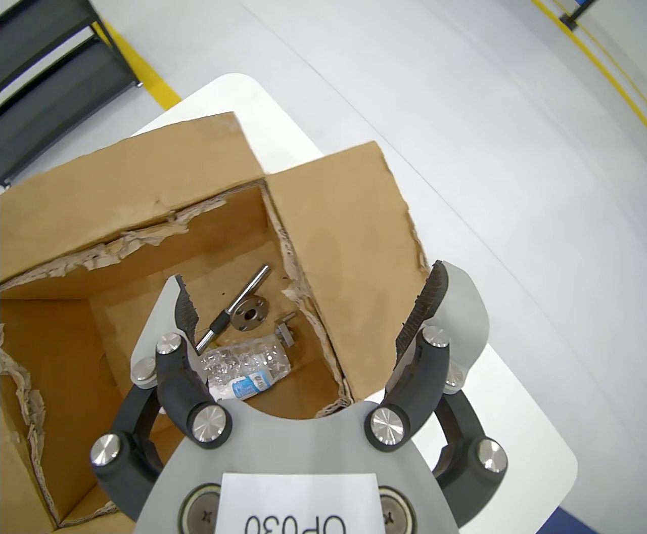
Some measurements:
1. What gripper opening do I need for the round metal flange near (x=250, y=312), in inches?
2.2
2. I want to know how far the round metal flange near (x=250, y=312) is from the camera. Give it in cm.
35.5
